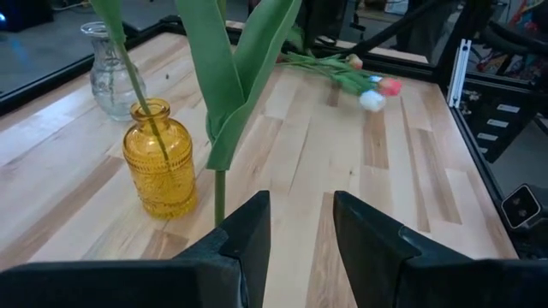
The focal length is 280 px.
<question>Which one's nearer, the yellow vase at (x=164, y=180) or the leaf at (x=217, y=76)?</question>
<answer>The leaf</answer>
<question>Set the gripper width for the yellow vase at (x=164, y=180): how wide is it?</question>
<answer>~6.0 centimetres</answer>
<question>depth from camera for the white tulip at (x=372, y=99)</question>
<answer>~49.2 centimetres</answer>
